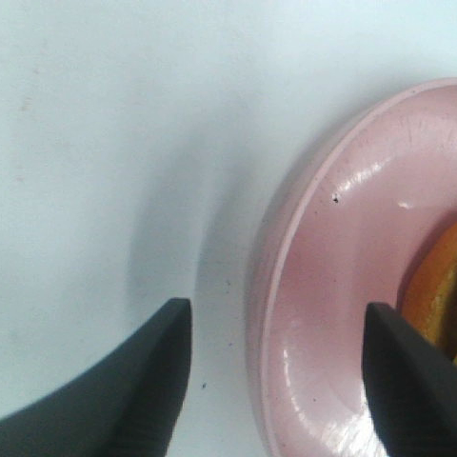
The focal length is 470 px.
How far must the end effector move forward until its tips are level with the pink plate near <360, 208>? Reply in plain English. About 8.2 centimeters.
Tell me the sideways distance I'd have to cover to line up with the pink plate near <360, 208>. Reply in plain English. Around 3.3 centimeters right.
